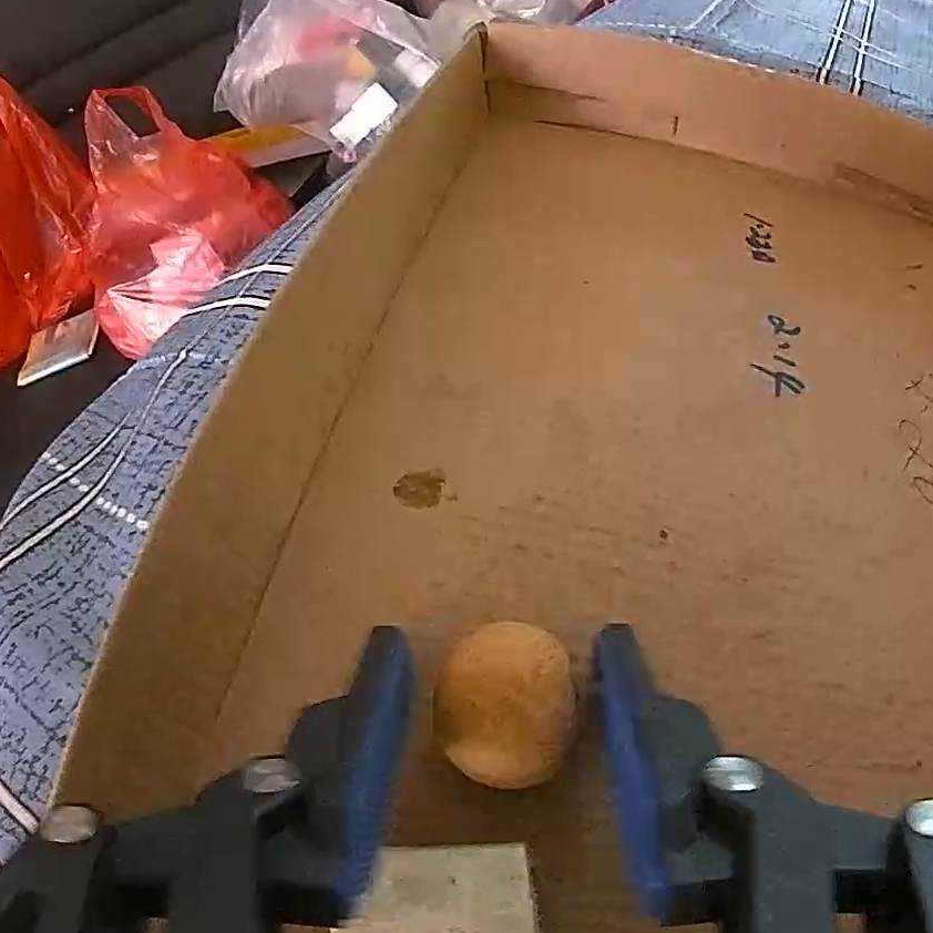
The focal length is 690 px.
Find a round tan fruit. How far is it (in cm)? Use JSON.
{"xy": [506, 718], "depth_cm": 10.3}
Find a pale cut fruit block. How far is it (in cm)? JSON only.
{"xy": [440, 929], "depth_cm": 8.3}
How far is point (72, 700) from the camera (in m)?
0.117
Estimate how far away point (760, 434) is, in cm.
15.8
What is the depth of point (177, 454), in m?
0.161
